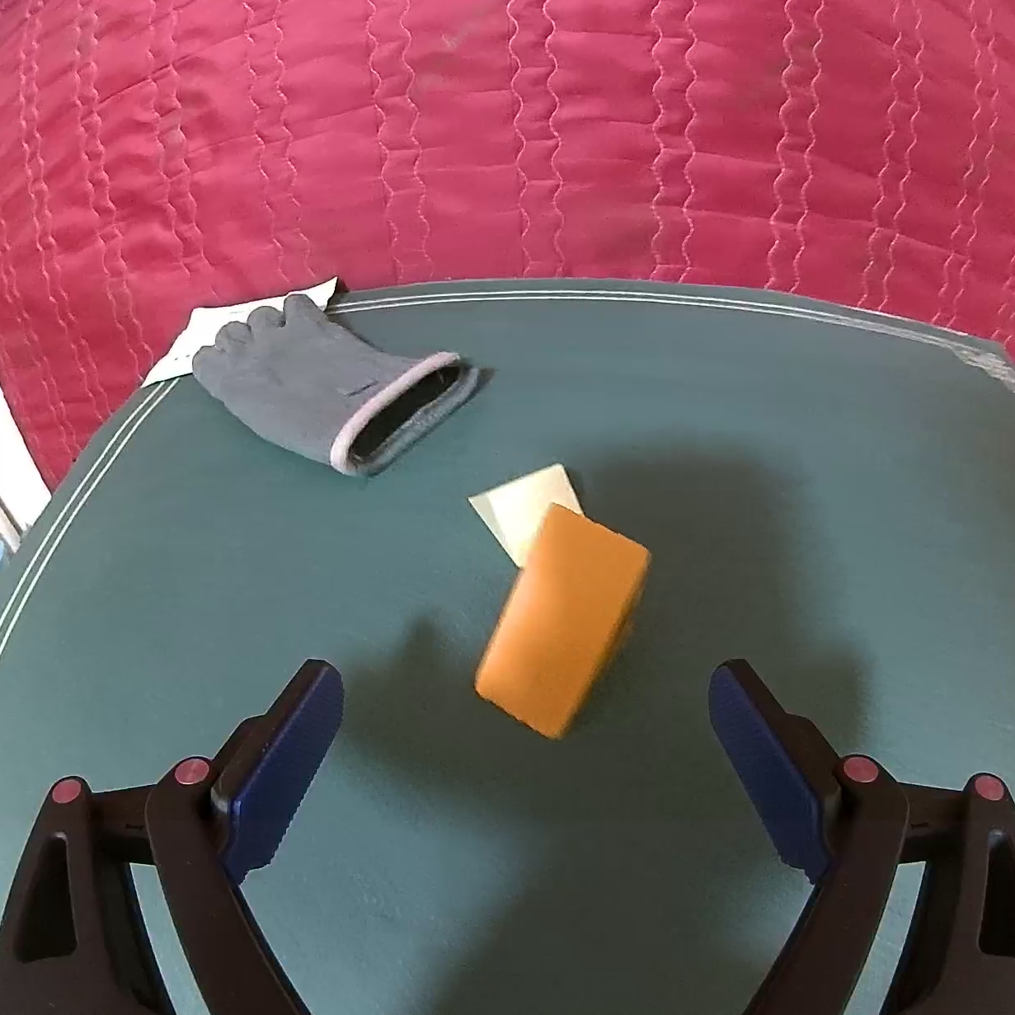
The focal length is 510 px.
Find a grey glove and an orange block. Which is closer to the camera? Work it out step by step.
Grey glove: at (317, 389), depth ≈ 23.1 cm
Orange block: at (564, 617), depth ≈ 13.0 cm
Comparison: 13.0 < 23.1
Closer: orange block
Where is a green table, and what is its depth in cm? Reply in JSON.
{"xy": [857, 521], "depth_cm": 18.3}
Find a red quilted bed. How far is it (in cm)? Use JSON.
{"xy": [527, 109], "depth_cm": 26.9}
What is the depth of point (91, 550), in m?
0.185
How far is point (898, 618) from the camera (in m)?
0.150
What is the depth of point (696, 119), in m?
0.267
